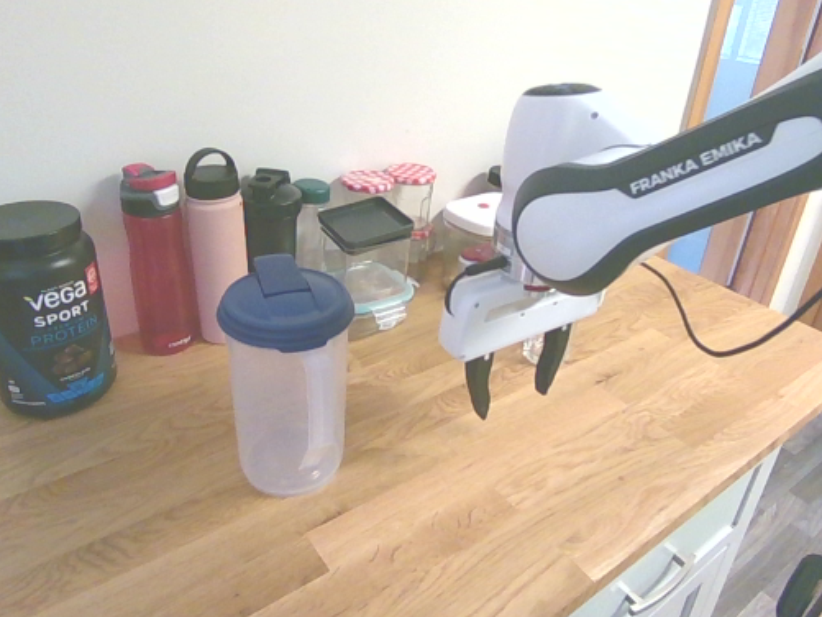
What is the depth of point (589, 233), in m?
0.44
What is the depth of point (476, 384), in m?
0.67
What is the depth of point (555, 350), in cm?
70.2
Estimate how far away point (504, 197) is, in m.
0.59
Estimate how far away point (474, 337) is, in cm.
61.0
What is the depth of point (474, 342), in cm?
61.3
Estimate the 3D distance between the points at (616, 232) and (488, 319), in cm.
20.8
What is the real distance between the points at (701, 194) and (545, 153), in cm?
17.1
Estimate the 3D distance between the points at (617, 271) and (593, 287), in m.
0.02
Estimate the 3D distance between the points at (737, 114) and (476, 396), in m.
0.40
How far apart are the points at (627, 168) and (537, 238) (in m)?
0.08
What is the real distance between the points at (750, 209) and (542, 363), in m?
0.37
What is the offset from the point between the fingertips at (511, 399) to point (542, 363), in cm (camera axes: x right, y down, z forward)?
3.6, -4.0, 0.4
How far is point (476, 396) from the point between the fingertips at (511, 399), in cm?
5.7
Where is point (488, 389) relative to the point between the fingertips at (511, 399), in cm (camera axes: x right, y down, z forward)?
-3.2, -2.1, -4.9
